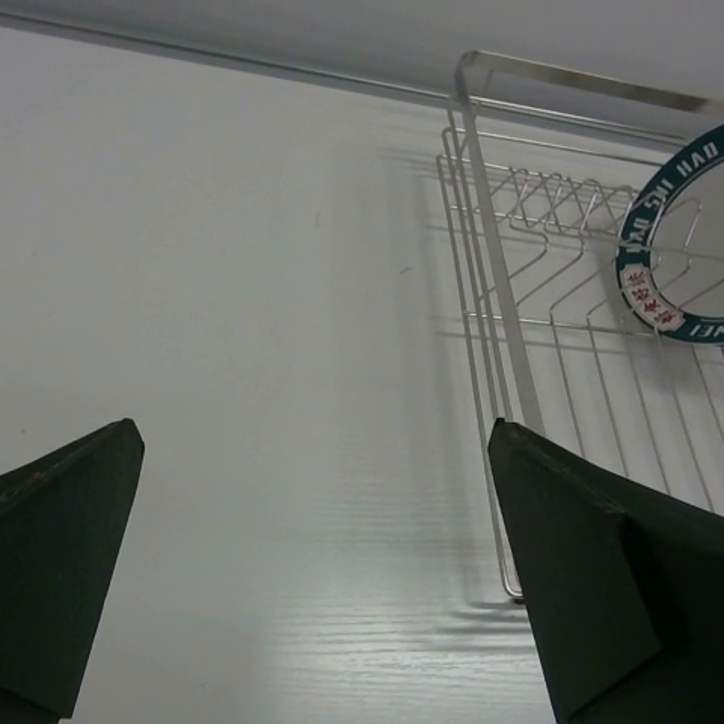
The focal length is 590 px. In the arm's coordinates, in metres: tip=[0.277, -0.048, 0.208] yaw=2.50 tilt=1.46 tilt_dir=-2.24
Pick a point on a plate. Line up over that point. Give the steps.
Plate: at (717, 255)
Going straight down, the gripper lands at: (241, 605)
Offset right in the image: about 0.334 m
Offset up in the image: about 0.246 m
Image right, in the arm's axes = (cos(yaw), sin(yaw)) = (cos(2.50), sin(2.50)) = (-0.801, 0.598)
Image up, in the arm's axes = (-sin(yaw), cos(yaw)) = (-0.598, -0.801)
Move = offset right * image right + offset up * image up = 0.334 * (-0.801, 0.598) + 0.246 * (-0.598, -0.801) = (-0.415, 0.003) m
Target = tip + move = (0.277, -0.048) + (-0.415, 0.003) = (-0.138, -0.045) m
Length of the move = sqrt((-0.415)^2 + 0.003^2) = 0.415 m
Lined up before the move (within 0.02 m)? 0.415 >= 0.02, so no
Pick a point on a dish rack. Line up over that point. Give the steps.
Dish rack: at (703, 423)
Going straight down, the gripper lands at: (241, 605)
Offset right in the image: about 0.343 m
Offset up in the image: about 0.142 m
Image right, in the arm's axes = (cos(yaw), sin(yaw)) = (cos(2.50), sin(2.50)) = (-0.801, 0.598)
Image up, in the arm's axes = (-sin(yaw), cos(yaw)) = (-0.598, -0.801)
Move = offset right * image right + offset up * image up = 0.343 * (-0.801, 0.598) + 0.142 * (-0.598, -0.801) = (-0.360, 0.091) m
Target = tip + move = (0.277, -0.048) + (-0.360, 0.091) = (-0.083, 0.043) m
Length of the move = sqrt((-0.360)^2 + 0.091^2) = 0.371 m
Lined up before the move (within 0.02 m)? 0.371 >= 0.02, so no
